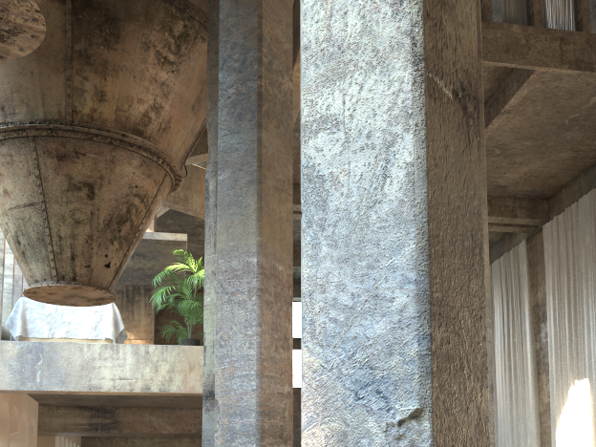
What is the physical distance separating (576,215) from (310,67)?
1901cm

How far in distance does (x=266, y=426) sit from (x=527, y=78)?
11.8 metres

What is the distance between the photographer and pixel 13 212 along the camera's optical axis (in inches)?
302

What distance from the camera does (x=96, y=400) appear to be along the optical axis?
57.5 ft

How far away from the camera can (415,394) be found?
65.0 inches

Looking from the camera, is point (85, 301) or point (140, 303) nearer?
point (85, 301)

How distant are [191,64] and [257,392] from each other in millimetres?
4337

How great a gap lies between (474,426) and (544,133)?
677 inches

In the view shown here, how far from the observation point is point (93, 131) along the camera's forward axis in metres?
7.51

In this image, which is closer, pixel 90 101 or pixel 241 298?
pixel 241 298

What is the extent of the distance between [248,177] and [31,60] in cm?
337

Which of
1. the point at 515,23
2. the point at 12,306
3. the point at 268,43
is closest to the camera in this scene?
the point at 268,43

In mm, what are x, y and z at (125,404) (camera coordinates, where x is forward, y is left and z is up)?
(18230, 3789, -3937)

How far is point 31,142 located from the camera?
7489 mm

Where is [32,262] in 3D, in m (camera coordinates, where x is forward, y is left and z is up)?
(7.69, 2.35, -0.36)

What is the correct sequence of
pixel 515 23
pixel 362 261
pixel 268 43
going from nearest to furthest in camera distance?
1. pixel 362 261
2. pixel 268 43
3. pixel 515 23

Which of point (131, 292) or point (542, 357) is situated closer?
point (542, 357)

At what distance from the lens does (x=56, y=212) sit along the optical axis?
756cm

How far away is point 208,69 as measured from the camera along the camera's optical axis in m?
7.22

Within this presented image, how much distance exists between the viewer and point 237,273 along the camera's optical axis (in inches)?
185

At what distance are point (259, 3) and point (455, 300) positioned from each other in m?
3.64

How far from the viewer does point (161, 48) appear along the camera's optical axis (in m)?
7.74

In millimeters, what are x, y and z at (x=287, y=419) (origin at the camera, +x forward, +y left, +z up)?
(4558, 60, -1078)
